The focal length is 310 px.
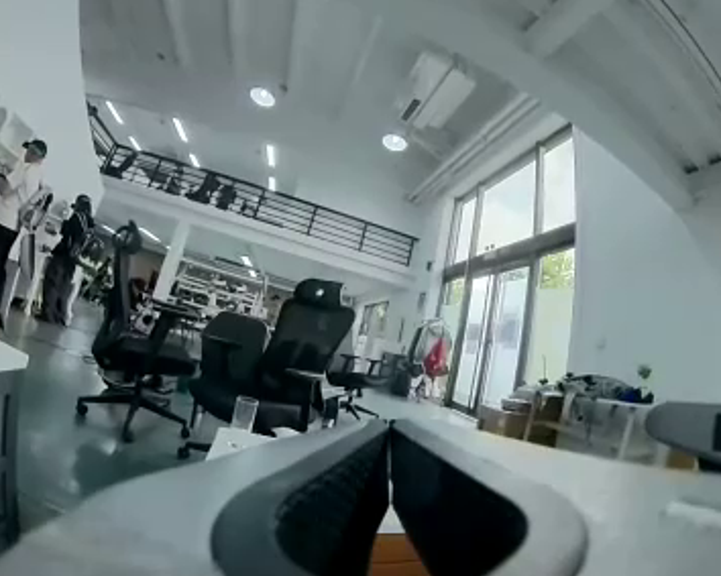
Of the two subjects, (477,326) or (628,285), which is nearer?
(628,285)

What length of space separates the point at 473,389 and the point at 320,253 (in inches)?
159.48

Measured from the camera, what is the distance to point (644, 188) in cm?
208.6

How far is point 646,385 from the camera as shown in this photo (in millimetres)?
1769

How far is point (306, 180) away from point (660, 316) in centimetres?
672.8

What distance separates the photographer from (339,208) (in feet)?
22.773

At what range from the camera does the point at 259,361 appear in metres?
1.726

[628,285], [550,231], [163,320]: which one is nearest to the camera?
[163,320]

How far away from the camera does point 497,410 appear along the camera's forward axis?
2.531m

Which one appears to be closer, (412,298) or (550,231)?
(550,231)

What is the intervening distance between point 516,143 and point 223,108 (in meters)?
6.161

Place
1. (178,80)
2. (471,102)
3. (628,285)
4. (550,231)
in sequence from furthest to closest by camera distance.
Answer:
(178,80) → (471,102) → (550,231) → (628,285)

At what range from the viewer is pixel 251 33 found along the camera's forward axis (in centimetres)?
485.0

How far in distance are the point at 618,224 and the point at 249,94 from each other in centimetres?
738.7

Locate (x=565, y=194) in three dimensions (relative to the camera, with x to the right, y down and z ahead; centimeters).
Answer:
(271.8, -123.1, 347.8)

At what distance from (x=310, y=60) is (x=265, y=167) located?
2659mm

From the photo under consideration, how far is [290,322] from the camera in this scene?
1.801 metres

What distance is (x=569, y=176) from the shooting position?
345.7 cm

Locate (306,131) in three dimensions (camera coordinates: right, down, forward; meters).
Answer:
(-1.287, -3.603, 6.560)

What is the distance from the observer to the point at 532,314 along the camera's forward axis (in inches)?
143.22

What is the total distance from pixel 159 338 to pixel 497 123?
5095 mm

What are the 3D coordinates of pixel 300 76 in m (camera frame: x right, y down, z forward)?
(-1.339, -4.459, 5.647)
